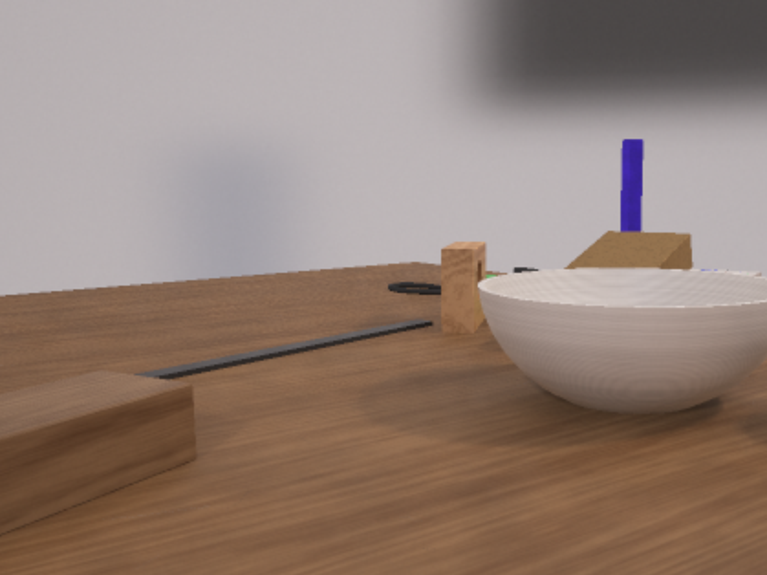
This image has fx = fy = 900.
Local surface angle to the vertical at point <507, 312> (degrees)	12
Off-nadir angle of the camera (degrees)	83
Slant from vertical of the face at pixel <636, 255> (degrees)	73
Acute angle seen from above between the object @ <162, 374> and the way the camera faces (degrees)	44
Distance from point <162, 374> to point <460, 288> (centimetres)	21.7
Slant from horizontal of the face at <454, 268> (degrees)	90
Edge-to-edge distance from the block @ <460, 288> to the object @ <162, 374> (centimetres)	1.1
